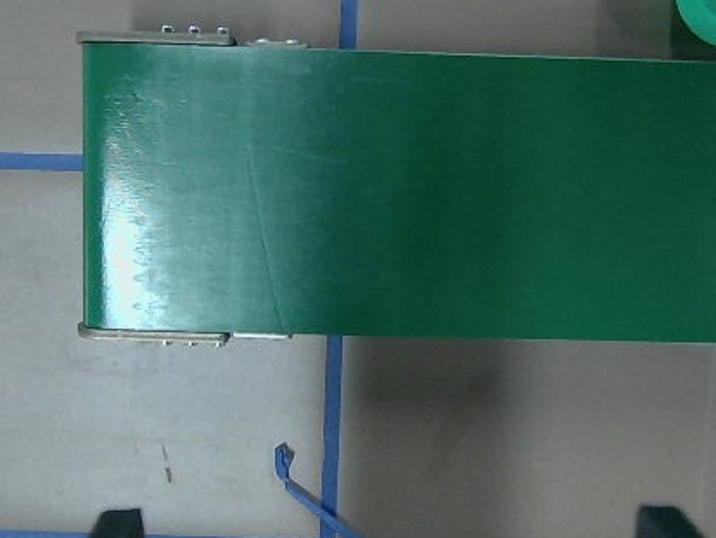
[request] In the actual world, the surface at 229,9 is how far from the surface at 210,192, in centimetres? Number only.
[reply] 12.9
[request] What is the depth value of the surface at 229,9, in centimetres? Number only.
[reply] 47.2
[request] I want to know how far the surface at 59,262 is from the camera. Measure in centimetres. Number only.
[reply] 48.9
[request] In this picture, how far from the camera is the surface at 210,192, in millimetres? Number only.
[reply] 415
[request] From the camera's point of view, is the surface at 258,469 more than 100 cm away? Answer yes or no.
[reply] No
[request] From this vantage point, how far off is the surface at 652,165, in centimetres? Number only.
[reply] 42.2
